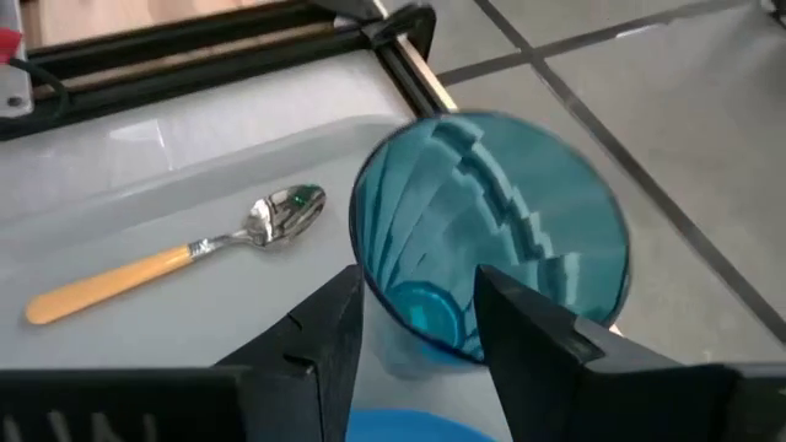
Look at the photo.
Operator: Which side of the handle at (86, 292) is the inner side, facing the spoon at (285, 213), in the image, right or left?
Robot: right
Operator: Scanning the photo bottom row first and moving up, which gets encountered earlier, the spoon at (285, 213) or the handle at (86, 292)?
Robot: the handle
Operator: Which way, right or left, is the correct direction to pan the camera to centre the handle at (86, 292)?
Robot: left
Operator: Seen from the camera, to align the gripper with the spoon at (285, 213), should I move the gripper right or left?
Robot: left
